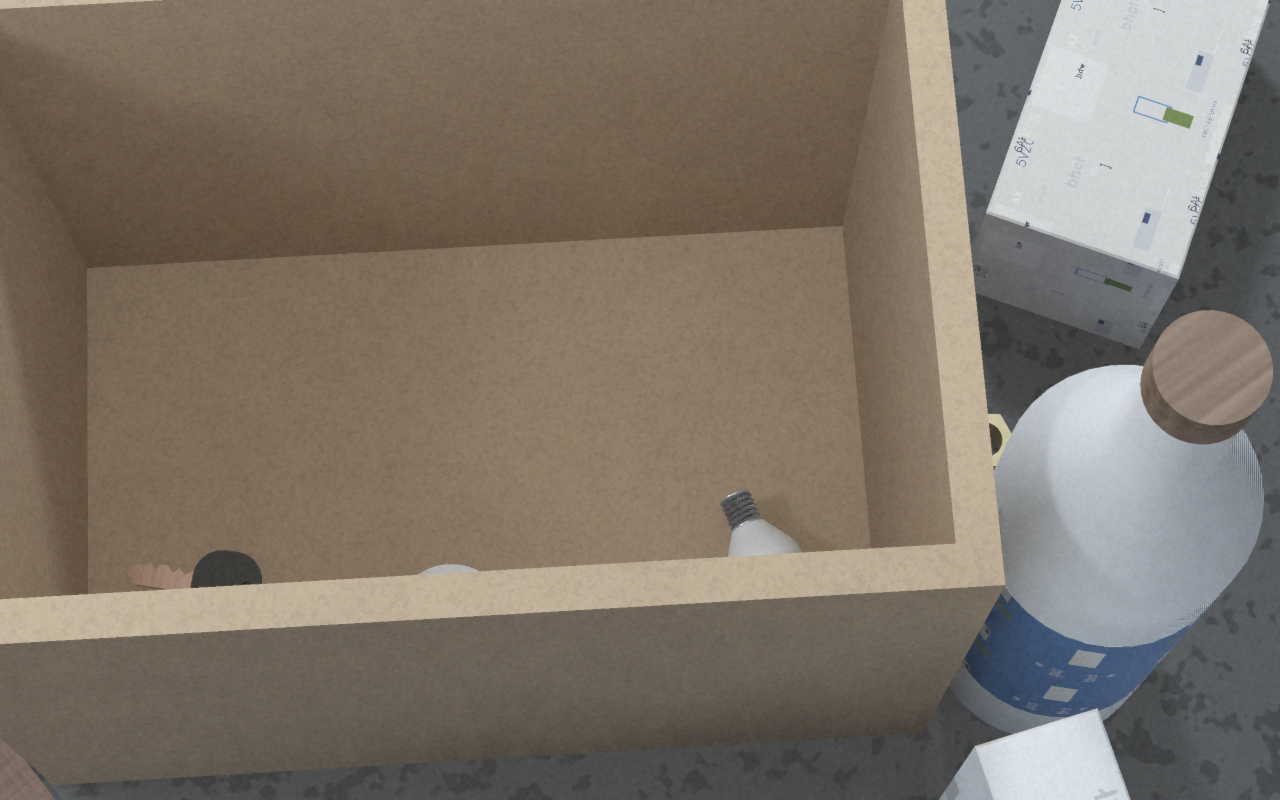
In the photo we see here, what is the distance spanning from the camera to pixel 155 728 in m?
0.878

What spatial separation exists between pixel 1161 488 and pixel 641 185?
0.932 ft

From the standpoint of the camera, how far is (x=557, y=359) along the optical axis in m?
1.006

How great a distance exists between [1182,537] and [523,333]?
31.6 centimetres

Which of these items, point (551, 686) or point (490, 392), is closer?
point (551, 686)

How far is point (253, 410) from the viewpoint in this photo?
1000 mm

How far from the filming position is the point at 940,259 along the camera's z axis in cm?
78.8

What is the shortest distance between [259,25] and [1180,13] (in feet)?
1.086

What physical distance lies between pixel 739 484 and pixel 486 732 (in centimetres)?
13.8

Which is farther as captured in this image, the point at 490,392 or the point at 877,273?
the point at 490,392

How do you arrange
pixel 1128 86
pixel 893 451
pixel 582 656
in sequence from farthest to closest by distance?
pixel 1128 86 > pixel 893 451 > pixel 582 656

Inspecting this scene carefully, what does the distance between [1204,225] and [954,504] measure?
0.301 metres

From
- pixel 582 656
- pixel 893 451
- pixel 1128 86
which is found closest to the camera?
pixel 582 656

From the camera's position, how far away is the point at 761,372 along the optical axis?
100.6 cm

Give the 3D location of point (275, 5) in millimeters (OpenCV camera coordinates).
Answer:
(-107, -115, 818)

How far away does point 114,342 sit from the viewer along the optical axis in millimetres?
1007

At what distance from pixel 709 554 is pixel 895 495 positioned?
0.344ft

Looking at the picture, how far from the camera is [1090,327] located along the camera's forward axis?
1.009 meters

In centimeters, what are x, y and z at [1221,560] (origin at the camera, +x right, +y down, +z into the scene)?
(16.3, 4.5, 78.4)

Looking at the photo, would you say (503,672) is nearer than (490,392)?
Yes

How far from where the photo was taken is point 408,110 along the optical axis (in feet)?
2.943

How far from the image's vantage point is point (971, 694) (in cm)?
95.4

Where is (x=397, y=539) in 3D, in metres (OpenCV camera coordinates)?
(-0.086, 0.049, 0.986)
